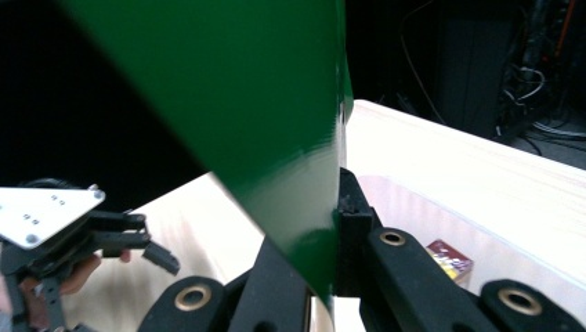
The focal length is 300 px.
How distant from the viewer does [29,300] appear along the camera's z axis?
0.237m

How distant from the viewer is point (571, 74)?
1347mm

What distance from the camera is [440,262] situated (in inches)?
6.44

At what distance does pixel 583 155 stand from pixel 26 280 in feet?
5.895

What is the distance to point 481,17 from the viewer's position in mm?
1096

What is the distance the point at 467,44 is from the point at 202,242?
1.252 metres

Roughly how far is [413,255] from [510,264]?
0.621ft

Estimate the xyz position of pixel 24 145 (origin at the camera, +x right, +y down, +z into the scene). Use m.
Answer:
(-0.661, -0.049, 0.734)

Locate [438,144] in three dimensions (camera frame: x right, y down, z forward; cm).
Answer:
(22.3, -3.3, 45.8)

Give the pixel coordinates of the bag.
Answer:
(277,139)

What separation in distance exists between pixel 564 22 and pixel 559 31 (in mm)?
36

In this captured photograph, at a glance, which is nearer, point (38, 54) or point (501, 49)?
point (38, 54)

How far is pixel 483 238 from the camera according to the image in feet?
0.702

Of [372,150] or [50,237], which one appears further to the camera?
[372,150]

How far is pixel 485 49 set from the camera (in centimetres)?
112.7

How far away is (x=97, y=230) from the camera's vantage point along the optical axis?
290 mm

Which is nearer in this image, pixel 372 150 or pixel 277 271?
pixel 277 271

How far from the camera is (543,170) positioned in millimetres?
370
